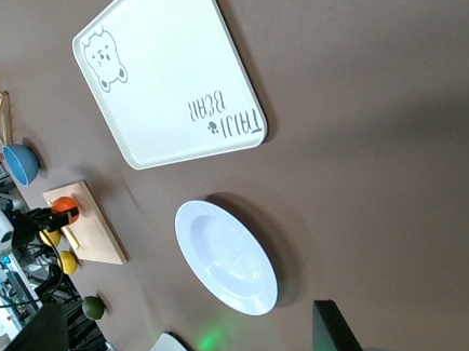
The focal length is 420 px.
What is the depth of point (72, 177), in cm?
109.2
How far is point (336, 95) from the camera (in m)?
0.446
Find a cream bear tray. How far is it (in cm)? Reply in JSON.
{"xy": [159, 62], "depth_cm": 62.3}
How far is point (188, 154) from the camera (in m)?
0.677
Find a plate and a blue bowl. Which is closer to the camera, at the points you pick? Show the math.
Plate: at (222, 251), depth ≈ 72.0 cm
Blue bowl: at (19, 159), depth ≈ 118.0 cm
Comparison: 72.0 < 118.0
Answer: plate
